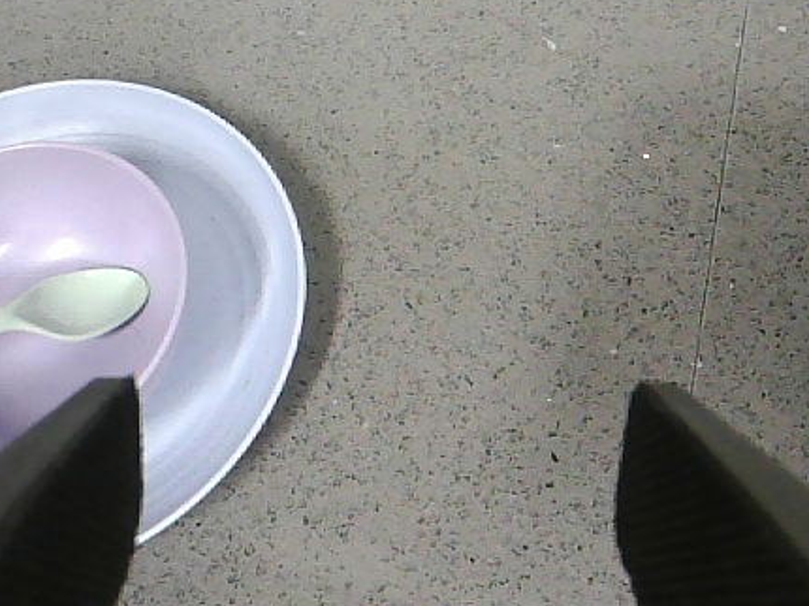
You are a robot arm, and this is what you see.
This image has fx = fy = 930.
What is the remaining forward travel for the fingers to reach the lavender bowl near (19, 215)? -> 28.4 cm.
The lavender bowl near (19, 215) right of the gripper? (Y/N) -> N.
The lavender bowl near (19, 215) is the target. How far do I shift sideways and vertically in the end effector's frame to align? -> 16.0 cm left, 7.9 cm down.
